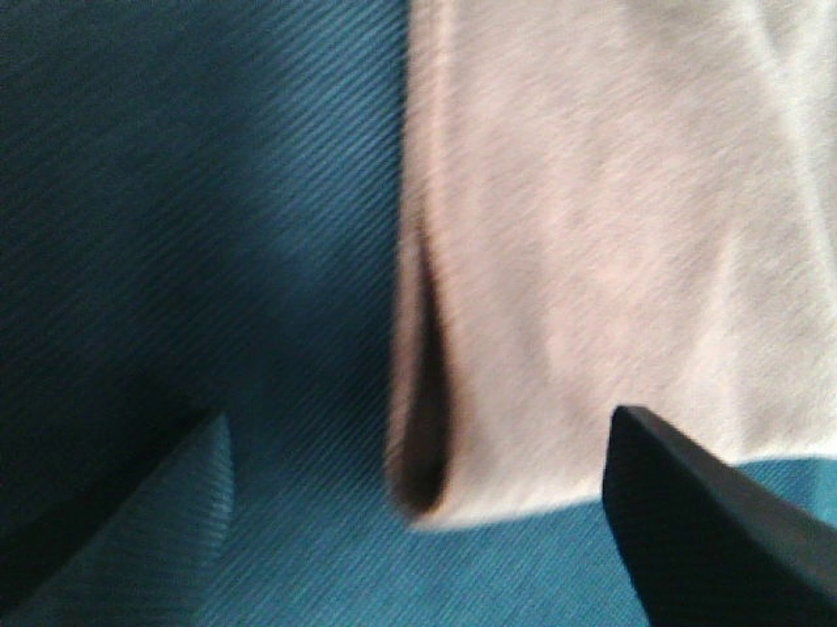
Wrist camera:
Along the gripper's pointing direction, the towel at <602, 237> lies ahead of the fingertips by 4.7 centimeters.
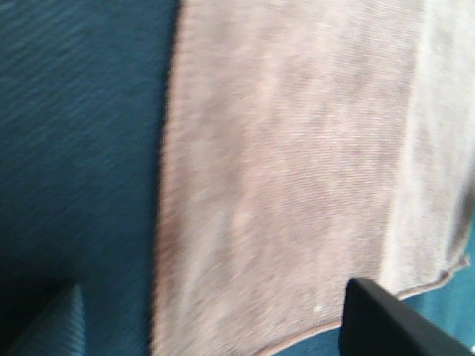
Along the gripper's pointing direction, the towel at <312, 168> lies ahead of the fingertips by 7.2 centimeters.
